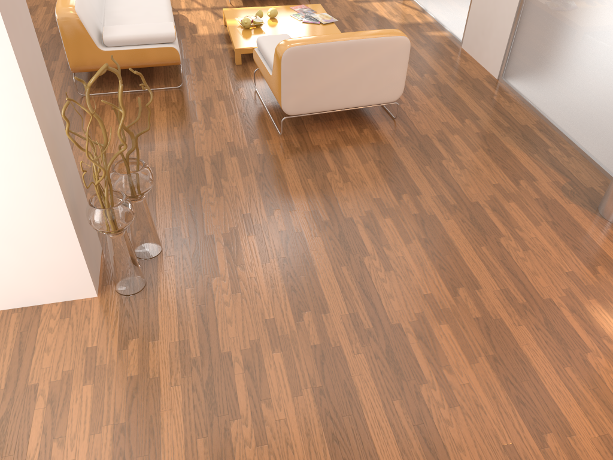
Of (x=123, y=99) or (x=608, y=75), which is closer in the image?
(x=608, y=75)

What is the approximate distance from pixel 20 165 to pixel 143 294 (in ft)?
2.78

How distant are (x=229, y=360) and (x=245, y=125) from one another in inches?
79.9

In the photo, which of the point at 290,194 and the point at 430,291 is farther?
the point at 290,194

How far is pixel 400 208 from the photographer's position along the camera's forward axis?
10.4 feet

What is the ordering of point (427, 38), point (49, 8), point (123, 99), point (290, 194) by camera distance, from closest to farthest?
point (290, 194) → point (123, 99) → point (427, 38) → point (49, 8)

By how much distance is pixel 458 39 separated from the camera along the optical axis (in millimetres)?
5132

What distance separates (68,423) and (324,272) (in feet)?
4.38

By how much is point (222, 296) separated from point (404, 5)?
182 inches

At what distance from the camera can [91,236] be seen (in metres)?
2.63

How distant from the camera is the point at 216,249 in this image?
2855 millimetres

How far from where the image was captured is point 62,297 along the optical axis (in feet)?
8.31

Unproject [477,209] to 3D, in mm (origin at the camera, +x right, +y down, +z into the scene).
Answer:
(1025, -124, 3183)

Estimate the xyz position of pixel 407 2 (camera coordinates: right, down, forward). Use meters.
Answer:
(1.15, -2.57, 6.01)

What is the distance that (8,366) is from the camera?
2.27 m

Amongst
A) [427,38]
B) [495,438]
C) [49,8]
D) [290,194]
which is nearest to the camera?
[495,438]

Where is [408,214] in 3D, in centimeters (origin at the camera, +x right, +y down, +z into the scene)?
(60, -9, 313)

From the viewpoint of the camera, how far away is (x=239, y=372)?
2281 millimetres

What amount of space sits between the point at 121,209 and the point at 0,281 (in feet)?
2.23

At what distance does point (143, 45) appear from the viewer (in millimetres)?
4013

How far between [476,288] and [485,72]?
268cm

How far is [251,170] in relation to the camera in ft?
11.2

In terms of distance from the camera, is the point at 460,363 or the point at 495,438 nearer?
the point at 495,438
